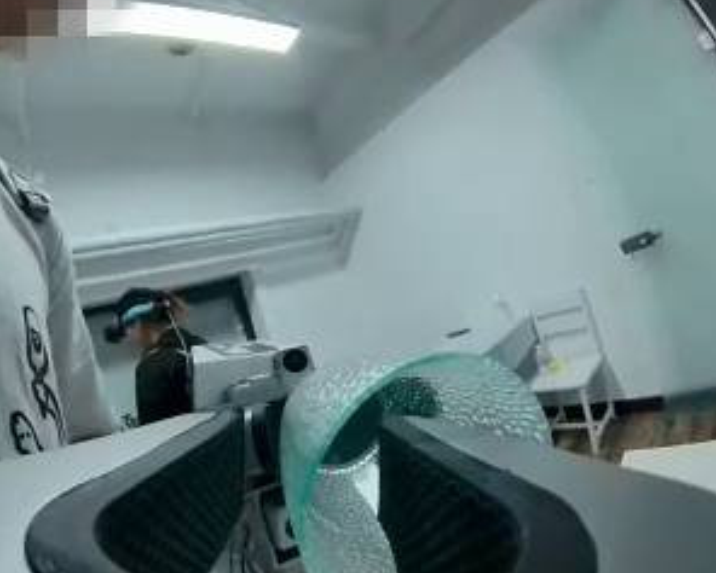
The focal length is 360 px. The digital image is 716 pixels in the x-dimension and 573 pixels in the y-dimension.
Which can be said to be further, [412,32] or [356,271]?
[356,271]

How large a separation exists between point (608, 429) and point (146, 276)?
10.079ft

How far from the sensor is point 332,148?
10.266ft

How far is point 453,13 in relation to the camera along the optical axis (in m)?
2.03

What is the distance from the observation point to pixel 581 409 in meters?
2.12

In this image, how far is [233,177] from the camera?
9.082ft

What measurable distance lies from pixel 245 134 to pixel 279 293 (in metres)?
1.43

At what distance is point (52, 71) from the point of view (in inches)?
64.17

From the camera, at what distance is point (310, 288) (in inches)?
124.17

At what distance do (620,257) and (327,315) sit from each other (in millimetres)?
2203

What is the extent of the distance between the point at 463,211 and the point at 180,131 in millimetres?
2255

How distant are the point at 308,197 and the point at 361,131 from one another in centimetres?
75.3

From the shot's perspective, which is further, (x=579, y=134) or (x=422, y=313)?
(x=422, y=313)

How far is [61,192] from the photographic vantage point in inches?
76.82

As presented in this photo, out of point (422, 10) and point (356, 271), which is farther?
point (356, 271)

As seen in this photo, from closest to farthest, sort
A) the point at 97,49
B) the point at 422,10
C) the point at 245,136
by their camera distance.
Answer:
1. the point at 97,49
2. the point at 422,10
3. the point at 245,136

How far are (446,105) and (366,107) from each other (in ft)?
2.47

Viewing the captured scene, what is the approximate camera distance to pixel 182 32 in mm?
1409

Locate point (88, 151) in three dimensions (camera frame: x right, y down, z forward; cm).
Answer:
(-194.1, -94.6, 208.4)

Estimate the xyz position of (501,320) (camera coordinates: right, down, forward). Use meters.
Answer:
(0.947, 0.233, 2.386)

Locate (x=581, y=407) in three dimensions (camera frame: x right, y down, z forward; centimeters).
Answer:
(139.6, 77.2, 213.1)

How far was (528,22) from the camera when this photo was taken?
173.1cm

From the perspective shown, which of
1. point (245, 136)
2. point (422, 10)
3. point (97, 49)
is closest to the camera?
point (97, 49)
